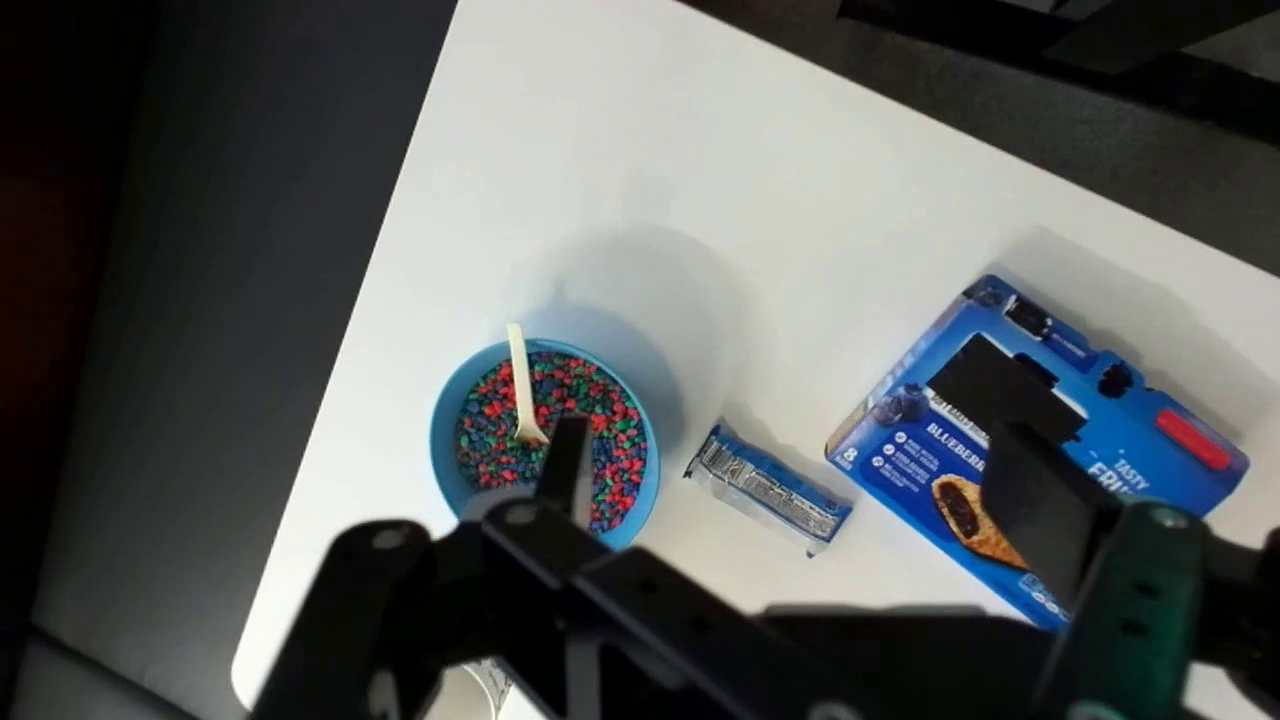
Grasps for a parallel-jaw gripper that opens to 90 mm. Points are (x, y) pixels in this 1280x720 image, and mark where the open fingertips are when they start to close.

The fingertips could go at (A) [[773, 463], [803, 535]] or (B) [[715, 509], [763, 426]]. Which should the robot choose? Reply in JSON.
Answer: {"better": "B", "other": "too_narrow"}

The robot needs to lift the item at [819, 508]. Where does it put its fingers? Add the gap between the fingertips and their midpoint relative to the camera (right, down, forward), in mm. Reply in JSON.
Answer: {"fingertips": [[756, 535], [819, 461]], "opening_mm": 77, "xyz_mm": [107, 102, 552]}

